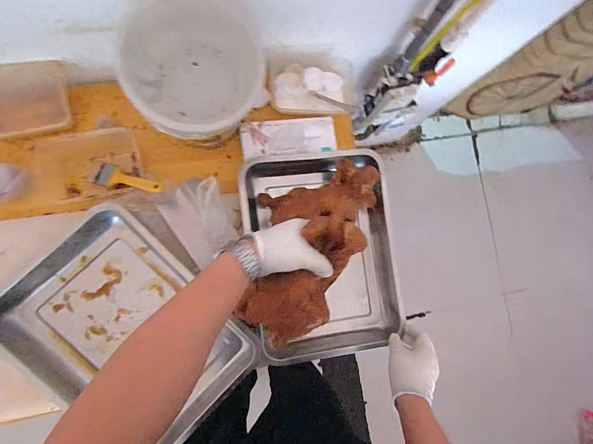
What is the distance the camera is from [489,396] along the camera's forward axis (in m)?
1.640

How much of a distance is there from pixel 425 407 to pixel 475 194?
1.394 metres

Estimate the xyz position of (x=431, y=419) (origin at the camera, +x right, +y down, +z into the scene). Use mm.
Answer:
(202, 293, 442)

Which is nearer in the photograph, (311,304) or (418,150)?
(311,304)

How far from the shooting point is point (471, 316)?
1609 mm

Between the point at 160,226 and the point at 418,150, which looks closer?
the point at 160,226

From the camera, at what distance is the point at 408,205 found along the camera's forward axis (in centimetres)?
159.6

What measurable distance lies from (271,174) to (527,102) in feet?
3.868

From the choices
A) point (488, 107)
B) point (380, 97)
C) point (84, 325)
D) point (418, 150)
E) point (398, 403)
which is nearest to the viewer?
point (398, 403)

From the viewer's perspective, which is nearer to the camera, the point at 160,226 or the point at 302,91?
the point at 160,226

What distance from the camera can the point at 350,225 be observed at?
1.390 feet

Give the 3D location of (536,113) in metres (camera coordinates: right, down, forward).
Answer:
(1.401, -0.632, 1.777)

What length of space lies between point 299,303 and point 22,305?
1.594 feet

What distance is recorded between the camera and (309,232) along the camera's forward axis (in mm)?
415

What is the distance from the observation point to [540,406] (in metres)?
1.539

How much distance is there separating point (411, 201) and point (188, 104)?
4.395ft

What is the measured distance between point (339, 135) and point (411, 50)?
0.216m

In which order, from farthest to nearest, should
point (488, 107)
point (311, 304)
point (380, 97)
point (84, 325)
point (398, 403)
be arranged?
point (488, 107) → point (380, 97) → point (84, 325) → point (398, 403) → point (311, 304)

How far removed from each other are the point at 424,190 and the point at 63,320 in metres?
1.534

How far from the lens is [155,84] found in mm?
473

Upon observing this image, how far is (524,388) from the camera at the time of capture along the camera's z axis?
1596mm

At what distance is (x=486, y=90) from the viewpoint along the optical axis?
3.595 ft

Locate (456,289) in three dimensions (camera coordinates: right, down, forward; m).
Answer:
(0.877, 0.374, 1.649)
